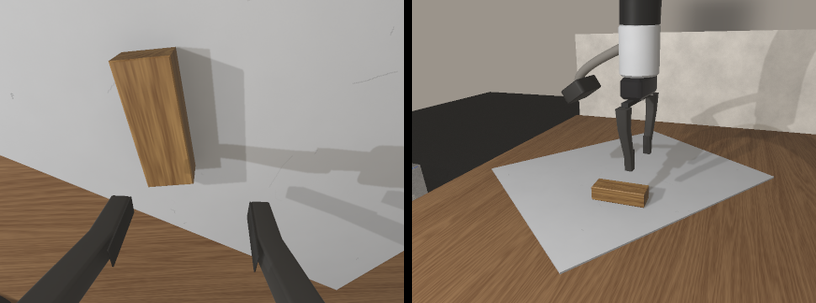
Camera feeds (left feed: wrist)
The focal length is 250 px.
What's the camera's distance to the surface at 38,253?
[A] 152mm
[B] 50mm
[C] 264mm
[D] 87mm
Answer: [C]
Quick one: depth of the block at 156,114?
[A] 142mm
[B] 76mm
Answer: [A]
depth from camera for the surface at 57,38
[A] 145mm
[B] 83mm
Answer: [A]
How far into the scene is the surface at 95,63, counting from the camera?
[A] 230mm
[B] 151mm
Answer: [B]
